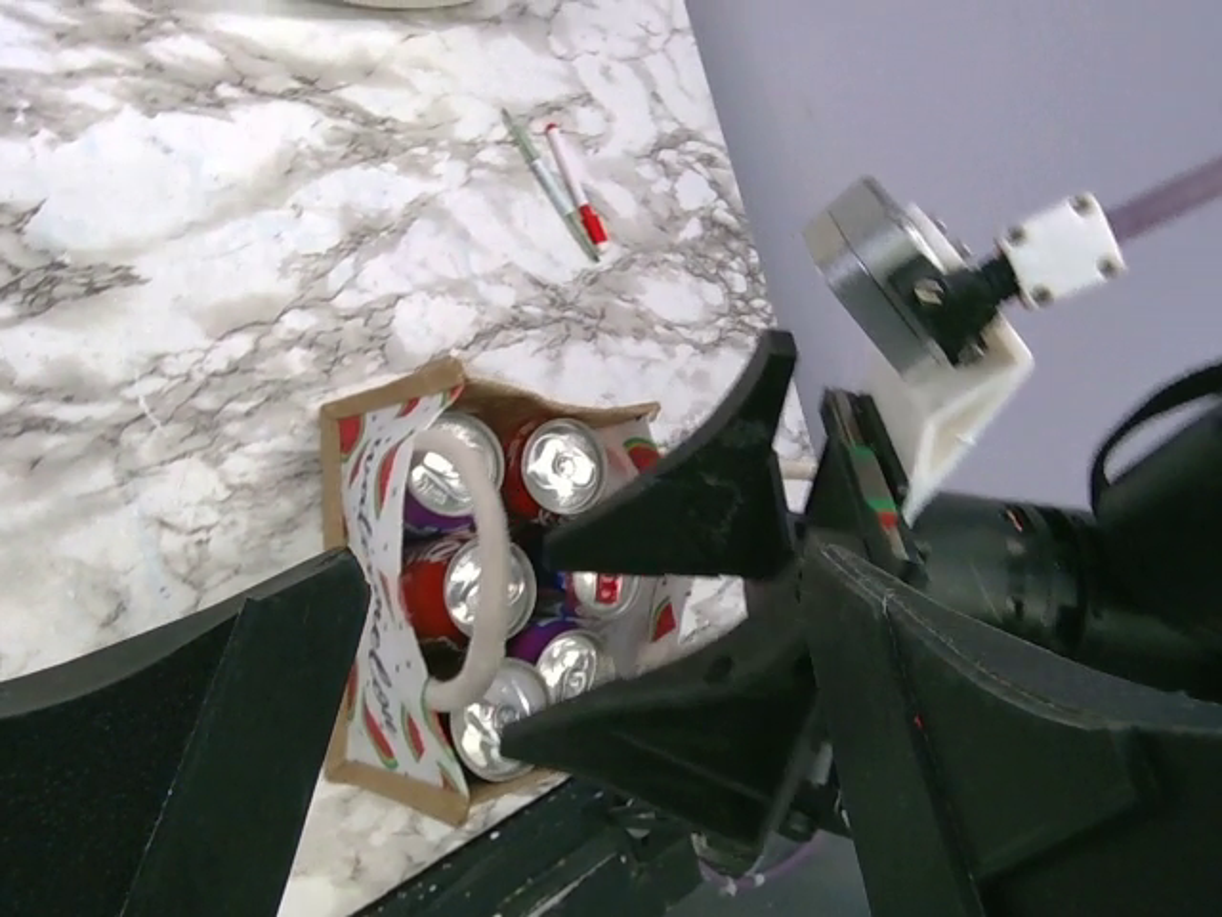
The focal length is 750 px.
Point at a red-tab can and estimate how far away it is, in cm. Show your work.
Position in the image: (554, 457)
Edges: (506, 470), (606, 470)
Size in pixels = 606 - 506 = 100 px
Actual size ~ 5.9 cm
Depth = focal length * actual size / size in pixels = 750 * 5.9 / 100 = 44.2 cm
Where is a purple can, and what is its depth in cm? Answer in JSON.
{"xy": [440, 507], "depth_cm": 37.5}
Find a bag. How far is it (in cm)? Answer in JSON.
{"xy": [388, 749], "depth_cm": 37.6}
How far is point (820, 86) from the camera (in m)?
0.72
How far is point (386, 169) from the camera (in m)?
0.52
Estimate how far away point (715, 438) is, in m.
0.26
